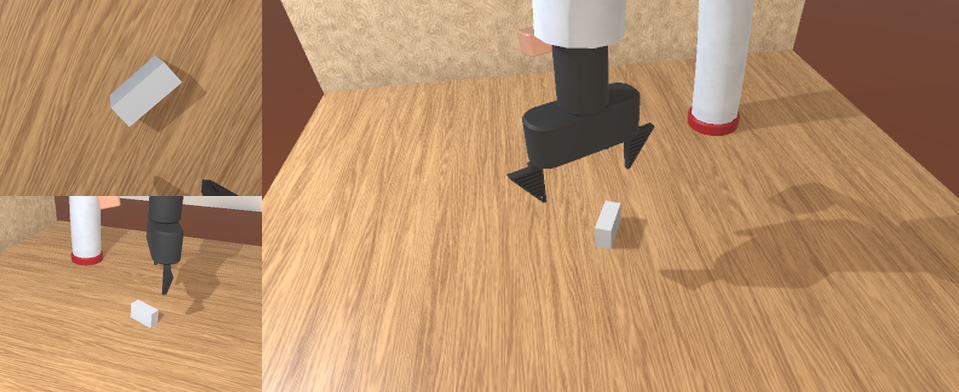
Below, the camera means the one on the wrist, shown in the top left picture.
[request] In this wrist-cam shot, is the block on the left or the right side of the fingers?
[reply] right
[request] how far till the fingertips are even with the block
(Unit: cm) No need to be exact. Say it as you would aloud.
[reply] eight centimetres
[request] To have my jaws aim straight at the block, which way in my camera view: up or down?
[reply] up
